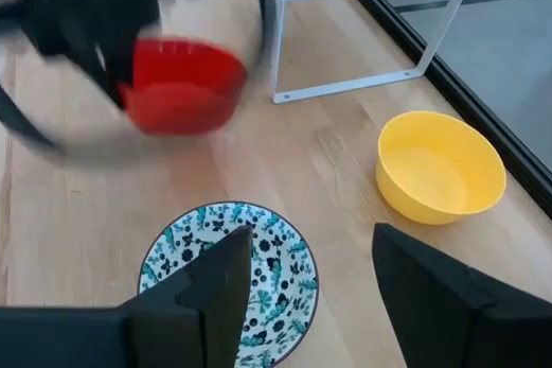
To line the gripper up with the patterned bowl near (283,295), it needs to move 0.6 cm left.
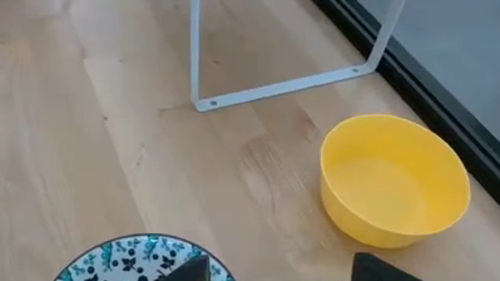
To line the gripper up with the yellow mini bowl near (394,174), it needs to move 13.0 cm right.
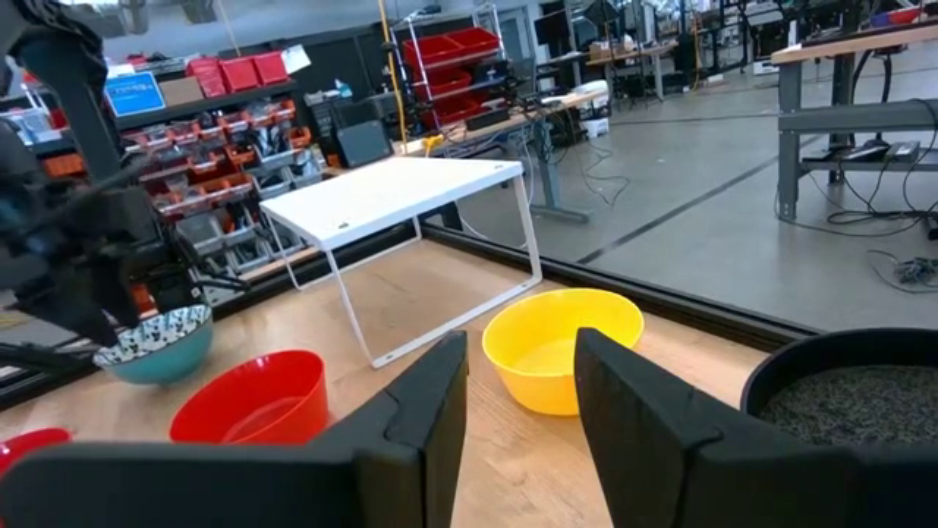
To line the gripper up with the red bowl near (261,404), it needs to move 19.9 cm left.
